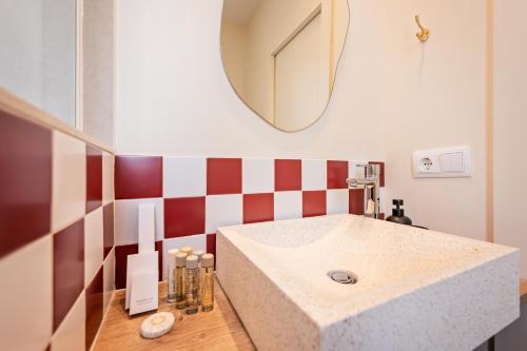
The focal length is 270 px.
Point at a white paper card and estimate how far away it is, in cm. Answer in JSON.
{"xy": [140, 268], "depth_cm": 46.6}
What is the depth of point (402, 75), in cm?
77.6
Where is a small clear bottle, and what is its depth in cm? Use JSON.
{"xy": [192, 284], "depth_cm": 45.8}
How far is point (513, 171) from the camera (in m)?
0.55
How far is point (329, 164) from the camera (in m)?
0.73
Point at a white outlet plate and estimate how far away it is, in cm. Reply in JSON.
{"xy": [443, 162], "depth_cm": 66.1}
